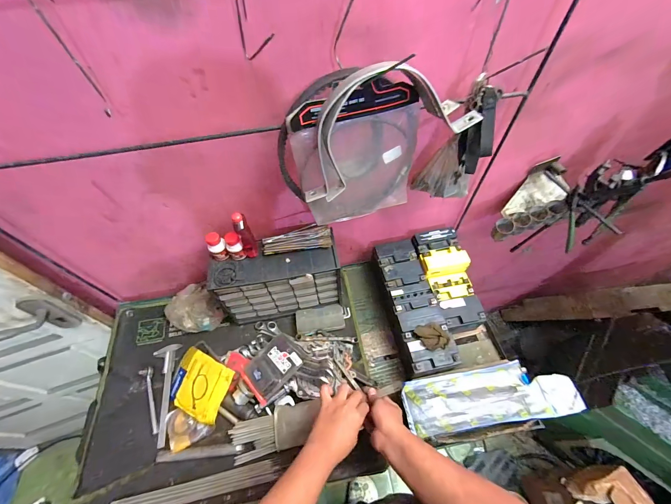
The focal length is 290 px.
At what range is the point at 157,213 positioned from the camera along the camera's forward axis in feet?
2.06

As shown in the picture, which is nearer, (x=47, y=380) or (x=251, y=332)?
(x=251, y=332)

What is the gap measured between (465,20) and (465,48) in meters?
0.04

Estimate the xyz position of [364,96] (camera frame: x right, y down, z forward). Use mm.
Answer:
(43, -231, 429)

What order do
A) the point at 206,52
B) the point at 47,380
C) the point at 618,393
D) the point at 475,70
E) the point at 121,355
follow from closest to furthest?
the point at 206,52, the point at 475,70, the point at 121,355, the point at 618,393, the point at 47,380

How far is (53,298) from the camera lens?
658 millimetres

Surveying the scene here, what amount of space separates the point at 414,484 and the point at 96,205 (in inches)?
30.07

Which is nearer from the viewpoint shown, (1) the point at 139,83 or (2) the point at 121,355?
(1) the point at 139,83

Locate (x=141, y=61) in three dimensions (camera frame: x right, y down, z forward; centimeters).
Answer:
(-27.3, -26.7, 40.7)

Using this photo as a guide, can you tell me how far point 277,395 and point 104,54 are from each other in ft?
2.27

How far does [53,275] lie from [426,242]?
3.016 ft

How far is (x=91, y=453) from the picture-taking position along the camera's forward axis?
635 mm

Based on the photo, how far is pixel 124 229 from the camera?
0.64 m

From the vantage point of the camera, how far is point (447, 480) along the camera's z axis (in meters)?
0.42

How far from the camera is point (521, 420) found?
1.963 feet

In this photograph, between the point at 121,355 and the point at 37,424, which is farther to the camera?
the point at 37,424

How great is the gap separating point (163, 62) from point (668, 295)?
5.673ft

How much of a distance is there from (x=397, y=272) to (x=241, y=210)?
0.42 meters

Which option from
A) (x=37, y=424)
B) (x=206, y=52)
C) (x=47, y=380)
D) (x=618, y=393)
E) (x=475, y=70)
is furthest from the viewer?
(x=37, y=424)

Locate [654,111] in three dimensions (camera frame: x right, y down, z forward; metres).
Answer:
(0.701, -0.308, 0.632)

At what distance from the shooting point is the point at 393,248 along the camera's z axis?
32.24 inches

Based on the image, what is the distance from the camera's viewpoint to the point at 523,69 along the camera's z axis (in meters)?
0.52

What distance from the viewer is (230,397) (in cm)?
66.6
